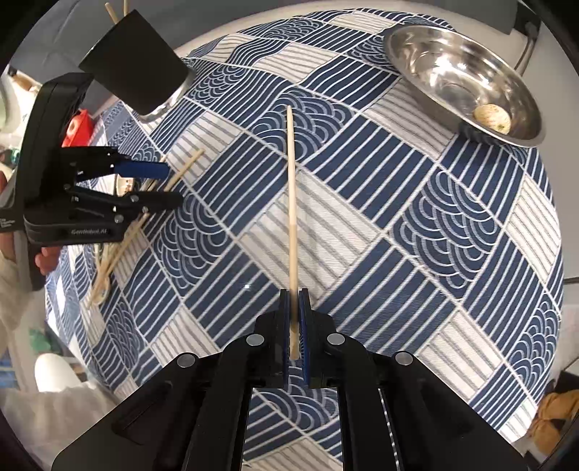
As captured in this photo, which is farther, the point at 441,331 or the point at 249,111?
the point at 249,111

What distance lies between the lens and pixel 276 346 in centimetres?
7.7

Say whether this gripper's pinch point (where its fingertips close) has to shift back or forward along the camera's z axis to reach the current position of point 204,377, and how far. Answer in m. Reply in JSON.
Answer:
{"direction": "back", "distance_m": 0.066}

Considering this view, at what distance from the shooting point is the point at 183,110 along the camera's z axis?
22.4 centimetres

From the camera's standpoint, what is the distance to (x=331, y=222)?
0.146 meters

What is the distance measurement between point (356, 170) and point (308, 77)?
121mm

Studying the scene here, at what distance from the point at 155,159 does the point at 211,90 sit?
10.9cm

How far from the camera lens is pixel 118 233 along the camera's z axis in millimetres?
120

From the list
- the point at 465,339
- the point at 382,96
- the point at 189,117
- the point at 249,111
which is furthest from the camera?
the point at 189,117

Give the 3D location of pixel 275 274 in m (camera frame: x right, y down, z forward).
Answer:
(-0.008, 0.022, 0.151)

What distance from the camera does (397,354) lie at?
0.065m

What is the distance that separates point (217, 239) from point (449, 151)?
0.645ft

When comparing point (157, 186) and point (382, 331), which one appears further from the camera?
point (157, 186)

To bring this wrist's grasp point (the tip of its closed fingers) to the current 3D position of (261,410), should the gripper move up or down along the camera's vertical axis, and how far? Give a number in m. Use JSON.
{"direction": "down", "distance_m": 0.093}

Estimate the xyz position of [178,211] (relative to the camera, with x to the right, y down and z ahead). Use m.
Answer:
(-0.102, -0.028, 0.188)

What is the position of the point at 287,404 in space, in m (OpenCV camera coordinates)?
(-0.001, 0.119, 0.130)

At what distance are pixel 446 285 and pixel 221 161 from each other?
20.2 centimetres

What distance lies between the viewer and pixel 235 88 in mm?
205

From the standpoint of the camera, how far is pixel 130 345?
7.20 inches

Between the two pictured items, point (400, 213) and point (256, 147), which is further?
point (256, 147)

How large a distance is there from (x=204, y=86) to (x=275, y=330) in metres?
0.297

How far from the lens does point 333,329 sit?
0.089 metres

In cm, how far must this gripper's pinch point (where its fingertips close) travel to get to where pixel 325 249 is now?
4.2

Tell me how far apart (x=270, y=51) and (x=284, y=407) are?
36.9 centimetres

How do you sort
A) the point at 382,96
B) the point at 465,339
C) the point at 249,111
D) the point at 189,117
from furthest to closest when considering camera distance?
the point at 189,117 → the point at 249,111 → the point at 382,96 → the point at 465,339

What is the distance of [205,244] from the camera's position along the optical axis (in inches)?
6.79

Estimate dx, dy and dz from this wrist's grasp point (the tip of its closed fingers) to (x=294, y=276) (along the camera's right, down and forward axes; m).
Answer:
(0.003, -0.015, 0.005)
